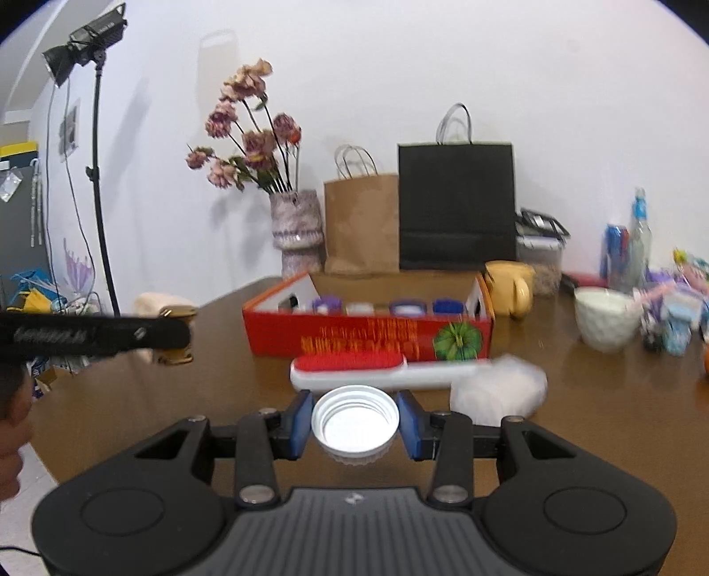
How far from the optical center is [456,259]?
668 mm

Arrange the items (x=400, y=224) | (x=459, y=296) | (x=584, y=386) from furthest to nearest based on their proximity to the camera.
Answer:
(x=400, y=224) → (x=459, y=296) → (x=584, y=386)

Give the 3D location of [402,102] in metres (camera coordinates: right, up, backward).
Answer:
(0.114, 0.534, -0.677)

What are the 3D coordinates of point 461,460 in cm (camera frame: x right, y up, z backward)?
(2.4, -3.2, -6.8)

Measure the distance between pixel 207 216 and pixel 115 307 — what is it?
0.438m

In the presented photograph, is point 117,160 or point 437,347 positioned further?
point 117,160

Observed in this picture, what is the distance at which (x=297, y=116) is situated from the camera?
78.0 centimetres

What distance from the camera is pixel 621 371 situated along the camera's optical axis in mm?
328

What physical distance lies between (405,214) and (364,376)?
448 mm

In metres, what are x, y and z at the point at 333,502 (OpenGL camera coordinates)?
(-0.004, -0.033, -0.054)

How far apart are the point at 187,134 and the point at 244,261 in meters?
0.534

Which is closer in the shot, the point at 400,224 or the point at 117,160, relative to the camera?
the point at 400,224

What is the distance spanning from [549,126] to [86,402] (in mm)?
1033

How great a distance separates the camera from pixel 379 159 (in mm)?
755

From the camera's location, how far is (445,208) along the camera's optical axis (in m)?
0.642

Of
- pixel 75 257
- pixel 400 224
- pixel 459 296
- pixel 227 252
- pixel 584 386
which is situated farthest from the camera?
pixel 75 257

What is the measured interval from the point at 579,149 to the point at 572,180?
0.268 ft

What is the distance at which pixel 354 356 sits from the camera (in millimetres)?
375

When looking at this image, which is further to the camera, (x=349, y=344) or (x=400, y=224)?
(x=400, y=224)

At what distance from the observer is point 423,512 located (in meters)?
0.051

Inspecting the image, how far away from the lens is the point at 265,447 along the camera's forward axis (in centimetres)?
7.5

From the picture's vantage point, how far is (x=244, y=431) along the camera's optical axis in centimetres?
8.3

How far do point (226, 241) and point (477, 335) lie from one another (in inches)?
35.91
